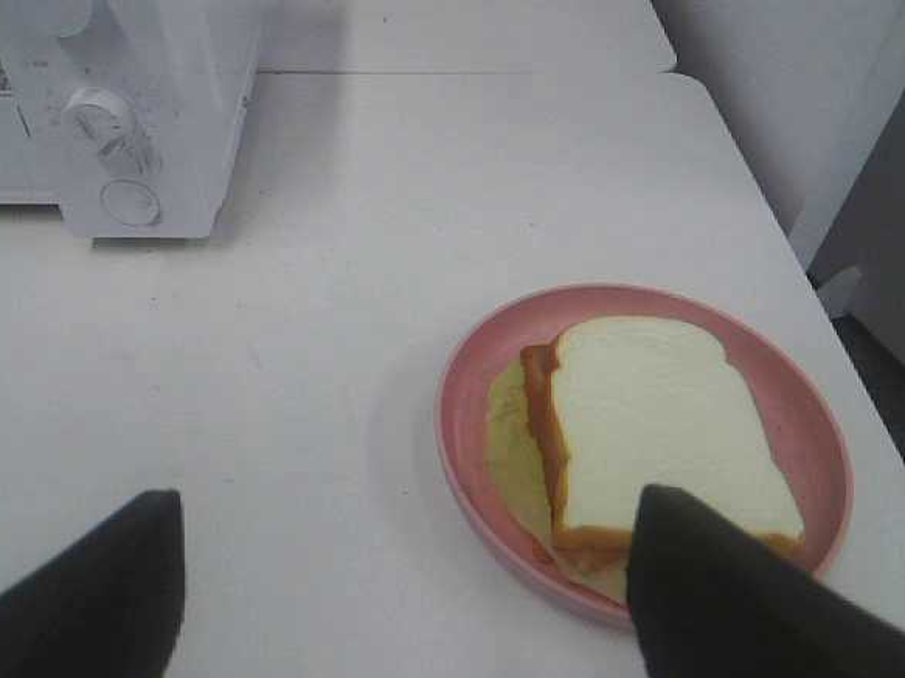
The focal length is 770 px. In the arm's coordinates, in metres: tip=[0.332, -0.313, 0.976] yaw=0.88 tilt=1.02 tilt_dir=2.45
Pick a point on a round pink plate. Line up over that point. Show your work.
Round pink plate: pixel (474, 415)
Going straight down, the gripper lands: below the picture
Gap right in the picture ≈ 0.043 m
Gap up in the picture ≈ 0.174 m
Picture right, in the arm's axes = (cos(yaw), sin(yaw)) = (cos(0.88), sin(0.88)) = (0.637, 0.771)
Picture up, in the arm's axes = (-sin(yaw), cos(yaw)) = (-0.771, 0.637)
Move = gap right × picture right + gap up × picture up = 0.043 × (0.637, 0.771) + 0.174 × (-0.771, 0.637) = (-0.107, 0.144) m
New position = tip + move = (0.332, -0.313) + (-0.107, 0.144) = (0.225, -0.169) m
Distance to move = √((-0.107)² + 0.144²) = 0.179 m
Lined up to begin with (within 0.02 m)? 0.179 ≥ 0.02, so no
